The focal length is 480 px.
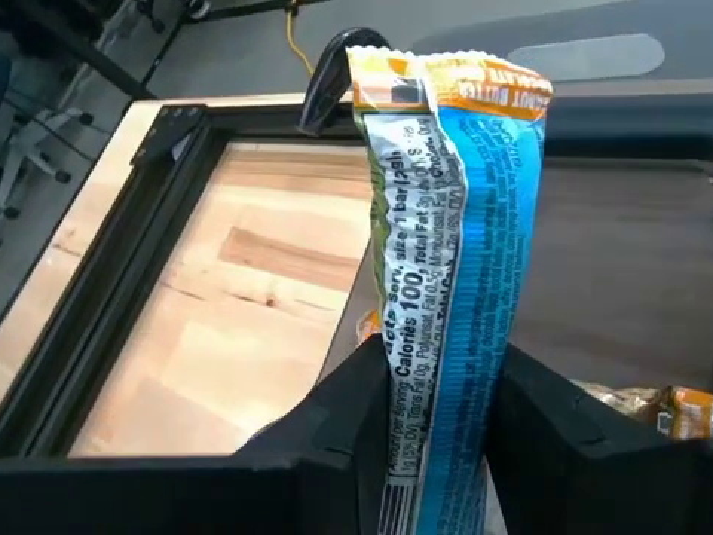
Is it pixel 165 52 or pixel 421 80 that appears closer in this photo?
pixel 421 80

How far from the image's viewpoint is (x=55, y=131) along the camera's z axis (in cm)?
285.2

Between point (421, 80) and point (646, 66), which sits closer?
point (421, 80)

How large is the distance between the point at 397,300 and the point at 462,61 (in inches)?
1.63

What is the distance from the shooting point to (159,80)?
2567mm

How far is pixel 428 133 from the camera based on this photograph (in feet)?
0.26

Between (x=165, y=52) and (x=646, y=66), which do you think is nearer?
(x=646, y=66)

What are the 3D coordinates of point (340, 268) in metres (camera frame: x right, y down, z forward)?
(-0.008, 0.000, 0.276)

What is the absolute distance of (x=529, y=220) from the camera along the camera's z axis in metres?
0.08

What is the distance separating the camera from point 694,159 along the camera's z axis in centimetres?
19.3

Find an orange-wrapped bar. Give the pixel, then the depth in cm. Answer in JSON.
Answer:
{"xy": [675, 409], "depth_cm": 16.1}

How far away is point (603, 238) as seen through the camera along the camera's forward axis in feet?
0.68

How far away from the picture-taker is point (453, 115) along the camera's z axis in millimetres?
77

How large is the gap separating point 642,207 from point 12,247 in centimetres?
305.2

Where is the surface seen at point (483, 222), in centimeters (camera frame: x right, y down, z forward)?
(2.1, -0.7, 7.8)

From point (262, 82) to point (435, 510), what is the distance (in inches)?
85.31

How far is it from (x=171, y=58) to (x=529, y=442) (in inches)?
116.83

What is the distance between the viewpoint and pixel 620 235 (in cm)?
20.5
